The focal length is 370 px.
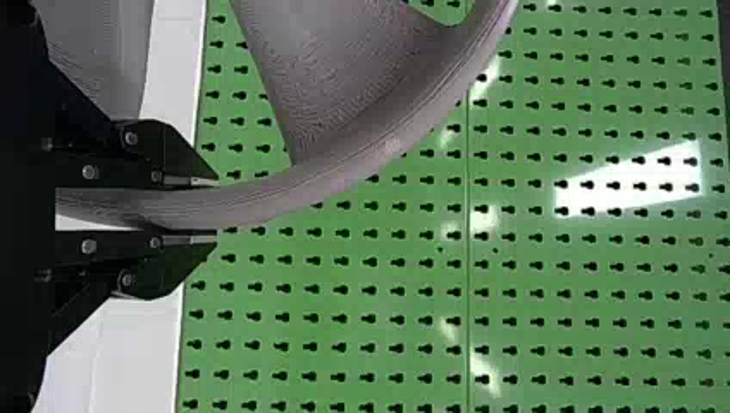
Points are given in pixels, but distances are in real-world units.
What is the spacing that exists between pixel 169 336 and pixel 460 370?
0.496m

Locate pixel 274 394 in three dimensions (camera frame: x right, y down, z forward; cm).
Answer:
(-15.6, 31.4, 62.7)

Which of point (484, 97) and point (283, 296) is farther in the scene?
point (484, 97)

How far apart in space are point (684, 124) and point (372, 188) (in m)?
0.603

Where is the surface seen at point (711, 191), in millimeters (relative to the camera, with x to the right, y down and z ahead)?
(640, -34, 682)

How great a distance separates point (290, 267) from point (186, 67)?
407 millimetres

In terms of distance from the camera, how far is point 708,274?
0.665 meters

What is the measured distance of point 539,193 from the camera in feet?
2.215

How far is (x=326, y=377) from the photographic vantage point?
2.074 ft

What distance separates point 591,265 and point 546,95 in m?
0.326

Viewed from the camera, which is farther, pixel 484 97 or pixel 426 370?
pixel 484 97

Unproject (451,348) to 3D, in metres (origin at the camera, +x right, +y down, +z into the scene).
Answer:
(0.151, 0.246, 0.657)

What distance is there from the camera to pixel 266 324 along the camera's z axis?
641 mm

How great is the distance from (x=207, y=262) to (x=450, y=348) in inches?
17.88

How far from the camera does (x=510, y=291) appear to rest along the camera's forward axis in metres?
0.665

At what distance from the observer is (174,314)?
0.622m

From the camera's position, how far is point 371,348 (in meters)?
0.657

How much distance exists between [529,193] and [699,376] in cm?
43.0

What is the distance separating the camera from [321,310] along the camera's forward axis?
25.39 inches

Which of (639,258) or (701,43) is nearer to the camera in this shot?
(639,258)

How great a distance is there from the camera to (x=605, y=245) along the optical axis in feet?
2.188
